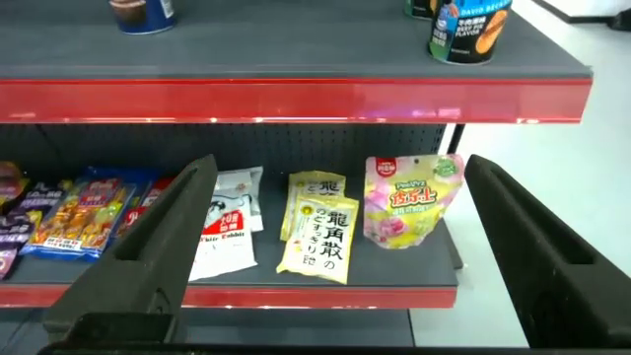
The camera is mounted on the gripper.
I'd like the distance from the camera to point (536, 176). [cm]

152.3 centimetres.

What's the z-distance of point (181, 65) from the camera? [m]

Somewhere near 0.306 metres.

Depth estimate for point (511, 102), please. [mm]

299 millimetres, roughly.

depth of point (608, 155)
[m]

Somewhere near 1.640 metres.

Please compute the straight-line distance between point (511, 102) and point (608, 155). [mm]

It's about 1856 millimetres.

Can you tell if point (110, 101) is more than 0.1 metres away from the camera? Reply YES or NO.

YES

